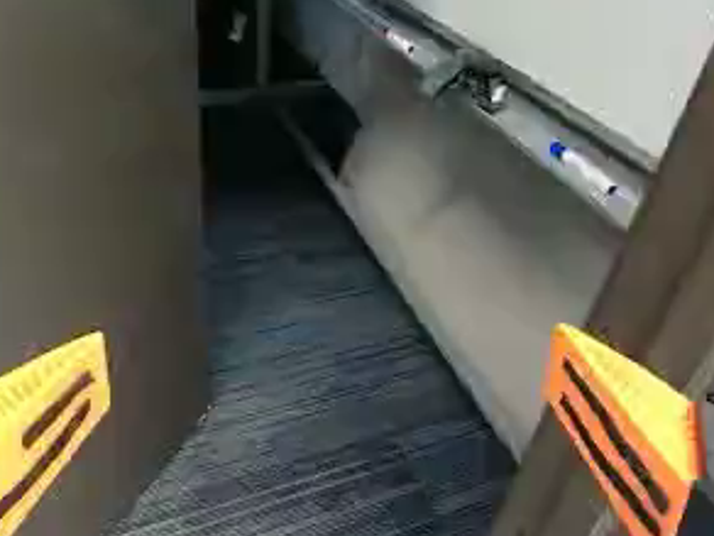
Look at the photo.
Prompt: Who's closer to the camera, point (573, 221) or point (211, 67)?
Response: Point (573, 221), it seems.

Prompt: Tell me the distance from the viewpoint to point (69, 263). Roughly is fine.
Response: The camera is 0.70m from point (69, 263).

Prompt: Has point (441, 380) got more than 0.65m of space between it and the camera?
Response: Yes.

